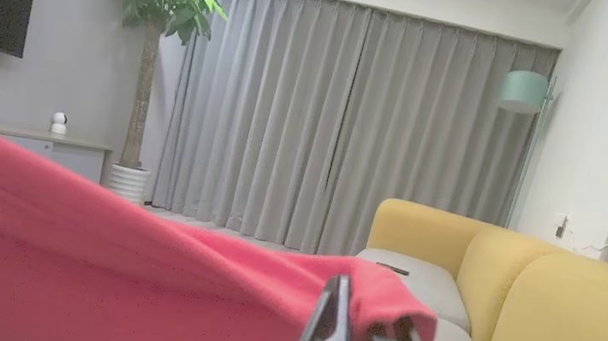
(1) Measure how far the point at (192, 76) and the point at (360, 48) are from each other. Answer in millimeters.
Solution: ~1500 mm
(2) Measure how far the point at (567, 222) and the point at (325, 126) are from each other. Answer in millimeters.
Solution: ~2229 mm
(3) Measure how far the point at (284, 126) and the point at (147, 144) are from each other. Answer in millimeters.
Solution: ~1149 mm
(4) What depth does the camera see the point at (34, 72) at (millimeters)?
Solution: ~2795 mm
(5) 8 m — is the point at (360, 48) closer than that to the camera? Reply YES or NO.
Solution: YES
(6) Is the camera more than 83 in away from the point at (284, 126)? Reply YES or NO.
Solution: YES
